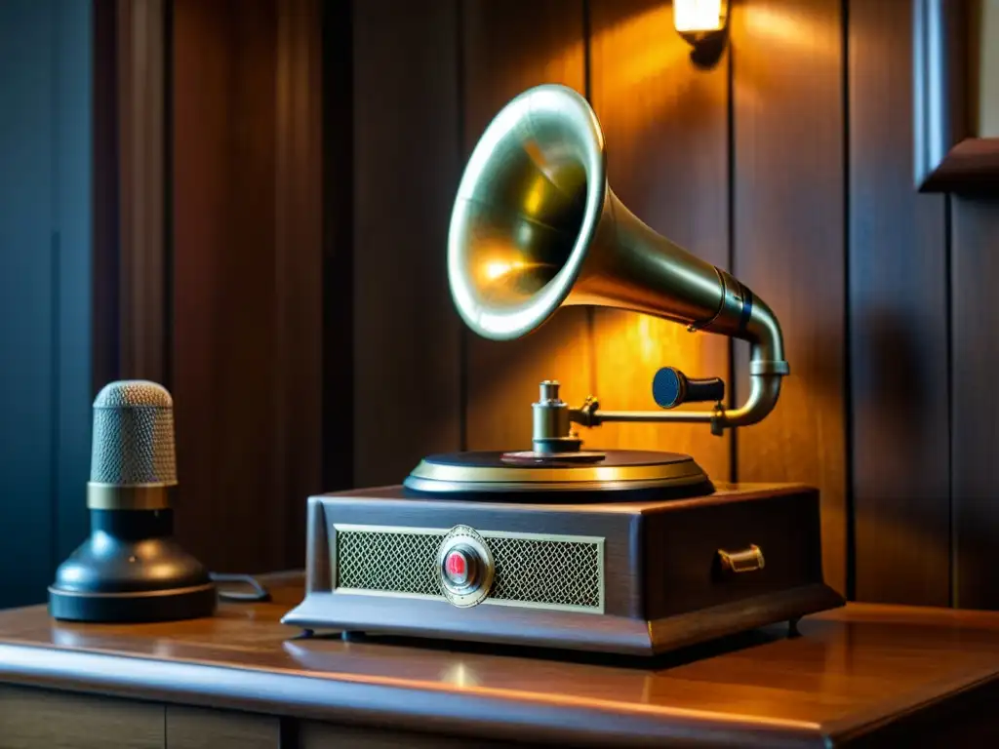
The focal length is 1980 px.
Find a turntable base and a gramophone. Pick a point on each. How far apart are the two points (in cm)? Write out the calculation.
Turntable base: pixel (563, 569), depth ≈ 170.7 cm
Gramophone: pixel (558, 489), depth ≈ 173.2 cm
Offset in the image plane ≈ 6.8 cm
Depth offset = 173.2 − 170.7 = 2.5 cm
Straight-line distance = √(offset in the image plane² + depth offset²) = √(6.8² + 2.5²) = 7.2 cm
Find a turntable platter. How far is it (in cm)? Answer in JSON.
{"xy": [558, 474], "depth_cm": 173.9}
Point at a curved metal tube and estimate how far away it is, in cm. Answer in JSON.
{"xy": [759, 374], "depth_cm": 198.4}
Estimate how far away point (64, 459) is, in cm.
213.1
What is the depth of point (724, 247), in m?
2.108
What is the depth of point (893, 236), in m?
2.026
